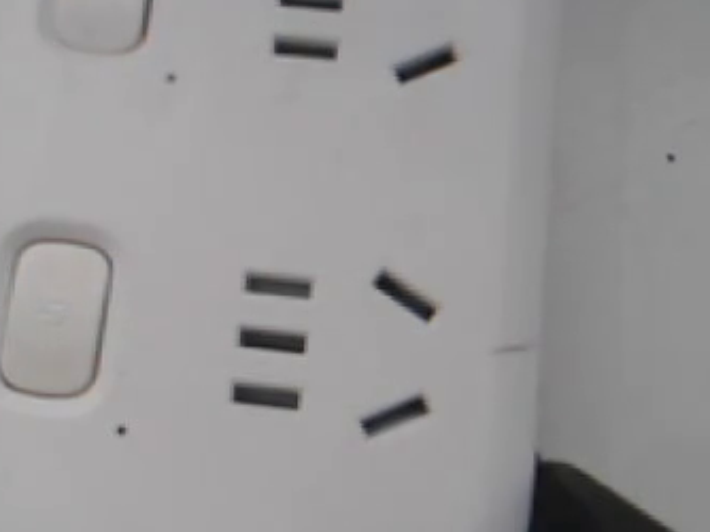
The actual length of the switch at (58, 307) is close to 0.016 meters.
